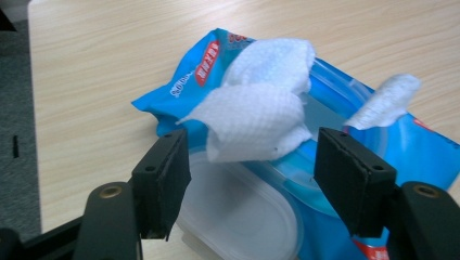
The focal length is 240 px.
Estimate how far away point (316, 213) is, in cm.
12.3
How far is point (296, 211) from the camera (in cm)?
12.8
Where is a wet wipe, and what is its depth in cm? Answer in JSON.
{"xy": [255, 111], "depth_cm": 10.5}
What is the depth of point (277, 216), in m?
0.13
